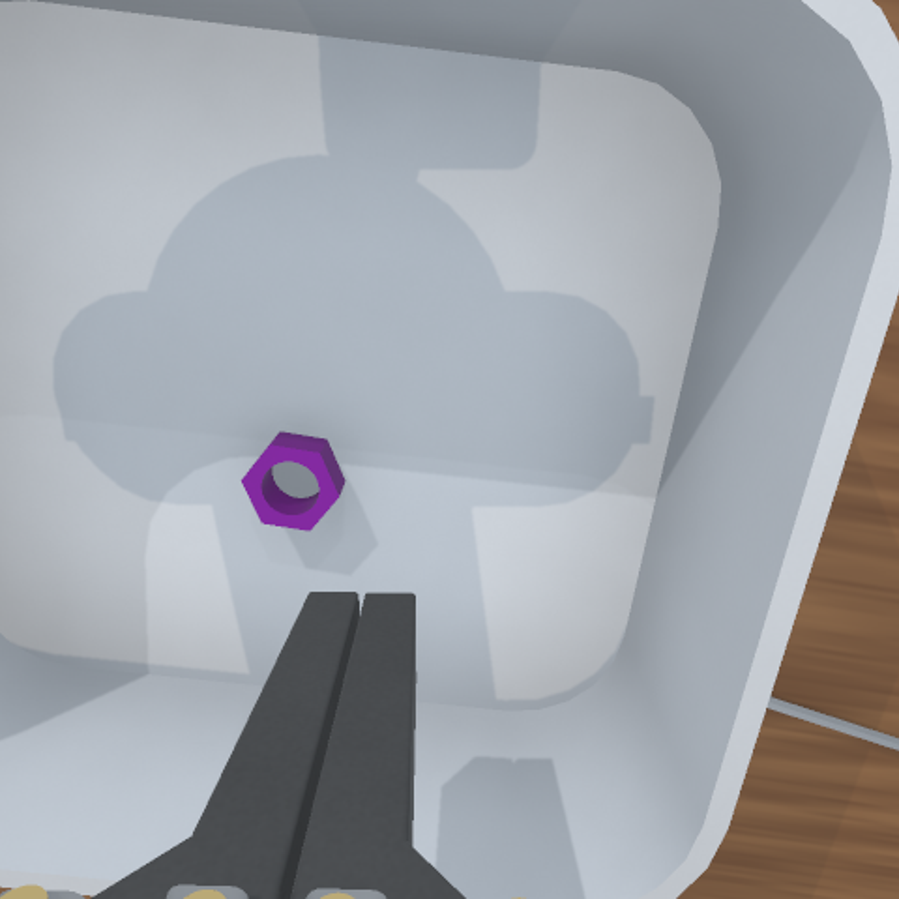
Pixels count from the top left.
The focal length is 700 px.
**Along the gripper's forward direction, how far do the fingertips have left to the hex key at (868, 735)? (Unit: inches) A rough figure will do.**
2

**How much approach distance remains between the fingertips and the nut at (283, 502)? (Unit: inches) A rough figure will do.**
2

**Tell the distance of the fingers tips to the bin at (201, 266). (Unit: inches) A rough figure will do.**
3

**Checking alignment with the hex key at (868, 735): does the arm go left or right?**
right

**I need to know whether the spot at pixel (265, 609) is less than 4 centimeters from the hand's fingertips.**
no

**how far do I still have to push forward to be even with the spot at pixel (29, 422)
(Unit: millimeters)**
54

